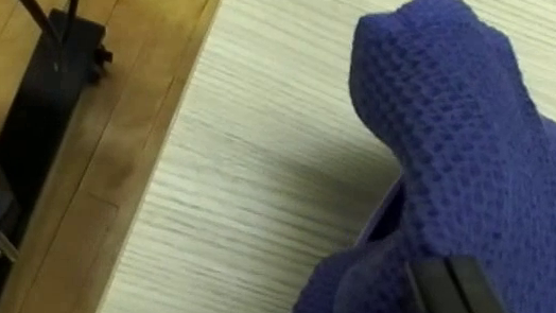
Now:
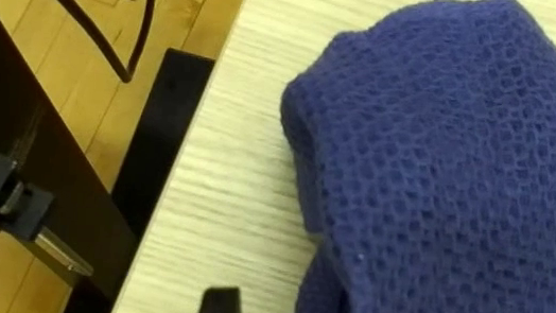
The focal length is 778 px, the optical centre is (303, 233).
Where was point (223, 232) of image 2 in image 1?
[197, 246]
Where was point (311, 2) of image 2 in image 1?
[274, 34]
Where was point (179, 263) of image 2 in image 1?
[158, 274]
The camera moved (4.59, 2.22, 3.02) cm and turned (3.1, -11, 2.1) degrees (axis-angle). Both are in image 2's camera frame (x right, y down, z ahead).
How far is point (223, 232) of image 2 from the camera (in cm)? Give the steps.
Same point in image 1: (197, 246)
Lens distortion: small
Without the rotation = (197, 246) rotated by (-3.1, 11, -2.1) degrees = (348, 289)
Disparity in x = 348 - 223 = 125 px
Pixels from centre = 348 - 303 = 45 px
Depth = (focal length · move right - pixels from centre · move ahead) / disparity = (778 · 4.59 - 45 · 3.02) / 125 = (3571.02 - 135.9) / 125 = 3435.12 / 125 = 27.5 cm
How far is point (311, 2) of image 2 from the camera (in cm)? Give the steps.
Same point in image 1: (274, 34)
Lens distortion: small
Without the rotation = (274, 34) rotated by (-3.1, 11, -2.1) degrees = (417, 75)
Disparity in x = 417 - 311 = 106 px
Pixels from centre = 417 - 303 = 114 px
Depth = (focal length · move right - pixels from centre · move ahead) / disparity = (778 · 4.59 - 114 · 3.02) / 106 = (3571.02 - 344.28) / 106 = 3226.74 / 106 = 30.4 cm
